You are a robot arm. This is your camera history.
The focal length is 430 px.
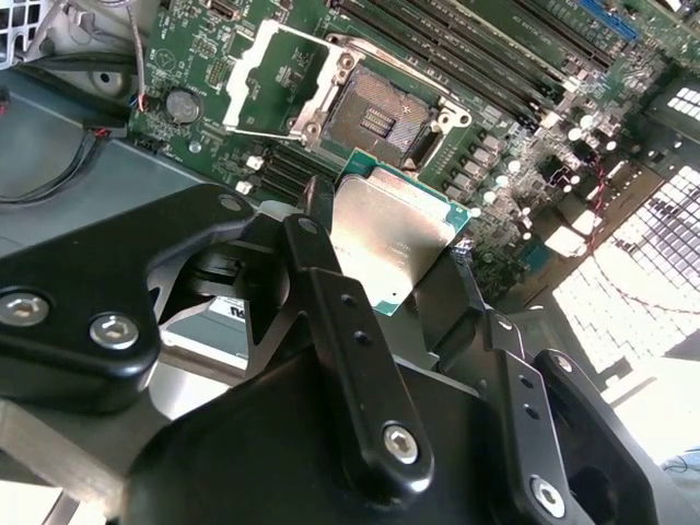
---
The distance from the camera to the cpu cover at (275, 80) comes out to twenty-seven centimetres.
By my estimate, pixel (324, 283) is nine centimetres from the camera.
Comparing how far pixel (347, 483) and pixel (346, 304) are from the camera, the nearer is pixel (347, 483).
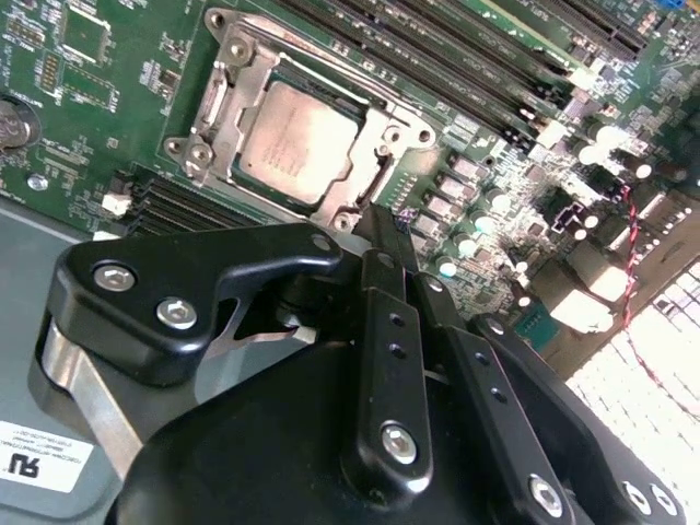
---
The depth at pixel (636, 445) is seventeen centimetres.
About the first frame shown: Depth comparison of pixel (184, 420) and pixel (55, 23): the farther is pixel (55, 23).
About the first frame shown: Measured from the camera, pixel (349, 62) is twenty-five centimetres away.
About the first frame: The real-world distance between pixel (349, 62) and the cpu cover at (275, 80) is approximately five centimetres.
